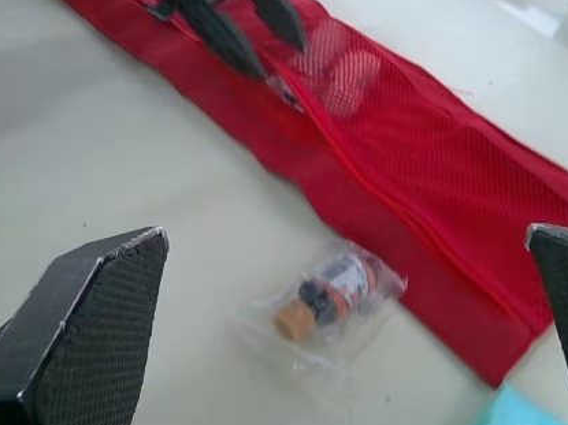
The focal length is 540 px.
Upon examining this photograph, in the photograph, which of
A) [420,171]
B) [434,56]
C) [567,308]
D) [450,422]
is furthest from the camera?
[434,56]

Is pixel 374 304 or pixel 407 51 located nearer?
pixel 374 304

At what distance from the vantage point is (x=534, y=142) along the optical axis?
16.71 inches

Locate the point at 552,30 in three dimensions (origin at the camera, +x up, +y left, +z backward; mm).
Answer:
(190, -280, -557)

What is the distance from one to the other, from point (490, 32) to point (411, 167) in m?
0.242

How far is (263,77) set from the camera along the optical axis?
41.3cm

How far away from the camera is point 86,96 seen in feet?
1.321

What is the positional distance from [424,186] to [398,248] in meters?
0.059

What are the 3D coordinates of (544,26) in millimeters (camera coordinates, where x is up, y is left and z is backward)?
(196, -273, -561)

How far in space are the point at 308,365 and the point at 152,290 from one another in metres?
0.202

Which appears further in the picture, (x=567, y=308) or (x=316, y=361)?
(x=316, y=361)

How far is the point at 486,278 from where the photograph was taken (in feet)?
1.063

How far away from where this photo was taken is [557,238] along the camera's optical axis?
0.308 feet

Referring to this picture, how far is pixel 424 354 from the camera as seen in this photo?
0.971 ft

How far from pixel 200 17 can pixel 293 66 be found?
85 millimetres

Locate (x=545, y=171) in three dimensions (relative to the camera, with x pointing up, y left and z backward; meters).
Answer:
(0.031, -0.192, -0.394)

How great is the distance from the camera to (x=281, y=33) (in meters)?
0.433

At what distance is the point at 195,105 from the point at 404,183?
16.6 cm

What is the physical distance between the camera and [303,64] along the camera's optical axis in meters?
0.435

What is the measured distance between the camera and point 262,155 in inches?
14.96

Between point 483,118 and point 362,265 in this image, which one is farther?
point 483,118

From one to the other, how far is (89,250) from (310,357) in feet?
0.723

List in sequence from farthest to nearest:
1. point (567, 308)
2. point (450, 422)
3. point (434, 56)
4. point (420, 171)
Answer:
point (434, 56) → point (420, 171) → point (450, 422) → point (567, 308)
